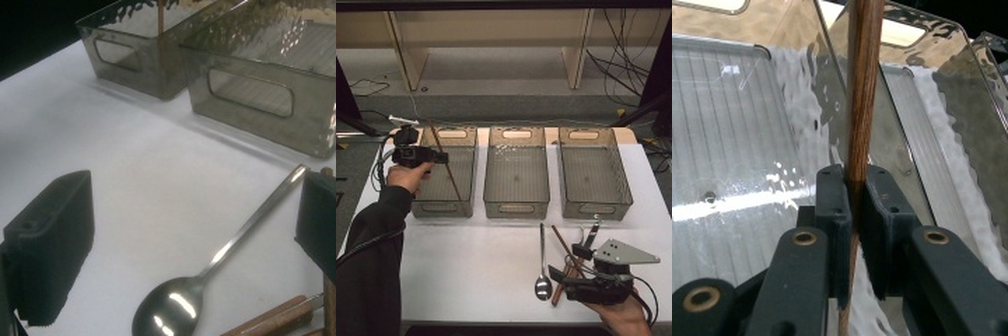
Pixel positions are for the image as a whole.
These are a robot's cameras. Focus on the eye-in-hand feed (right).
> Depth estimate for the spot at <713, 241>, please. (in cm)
18.6
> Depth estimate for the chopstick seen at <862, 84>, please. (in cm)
8.2
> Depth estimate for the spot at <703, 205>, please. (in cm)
19.0
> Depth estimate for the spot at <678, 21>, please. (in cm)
21.3
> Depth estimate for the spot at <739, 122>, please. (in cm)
22.6
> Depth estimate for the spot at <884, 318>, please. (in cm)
18.5
